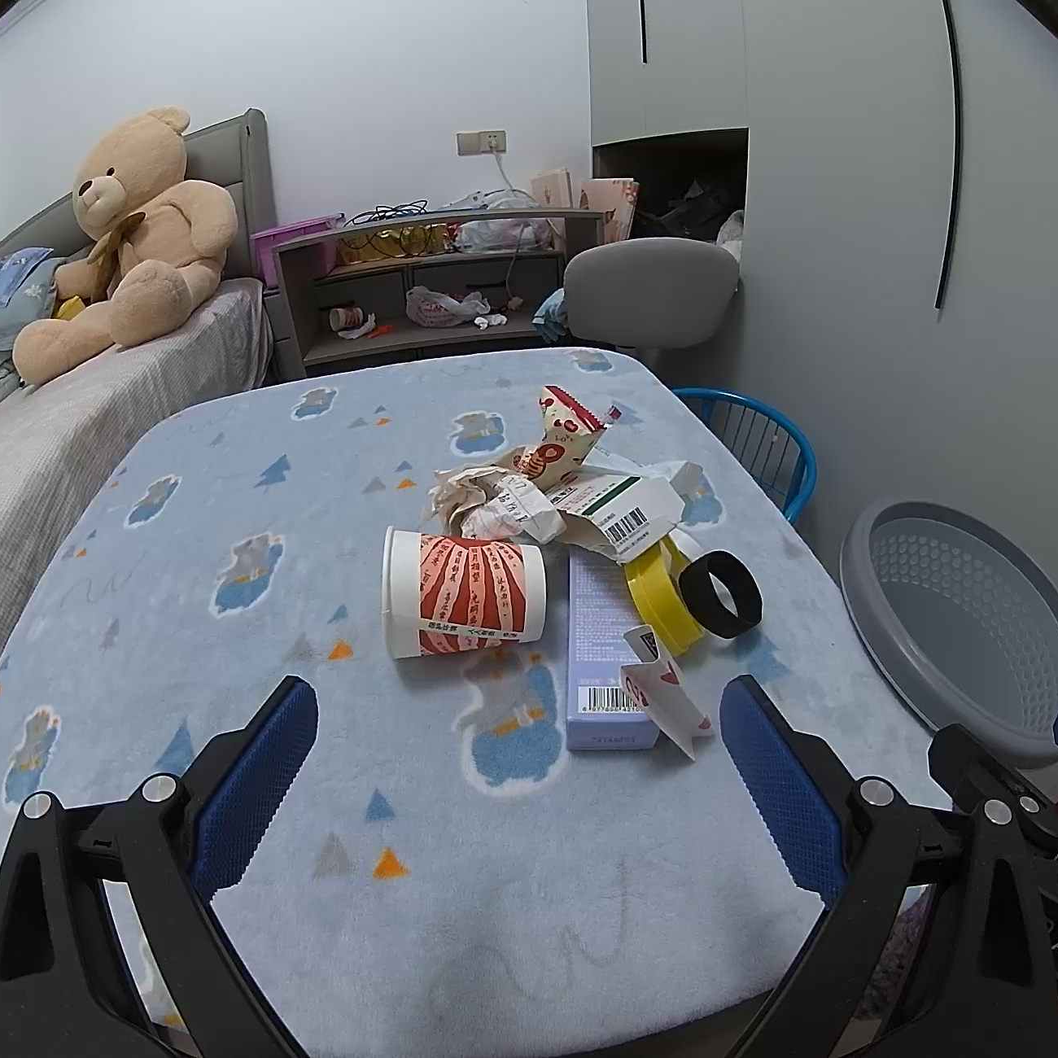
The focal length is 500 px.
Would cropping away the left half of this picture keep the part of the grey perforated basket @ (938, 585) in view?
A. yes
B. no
A. yes
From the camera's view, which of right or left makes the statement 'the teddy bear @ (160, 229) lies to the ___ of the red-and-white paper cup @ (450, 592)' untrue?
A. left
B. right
B. right
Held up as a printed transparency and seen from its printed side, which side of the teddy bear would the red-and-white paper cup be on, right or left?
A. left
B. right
B. right
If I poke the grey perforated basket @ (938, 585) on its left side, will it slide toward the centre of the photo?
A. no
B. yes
A. no
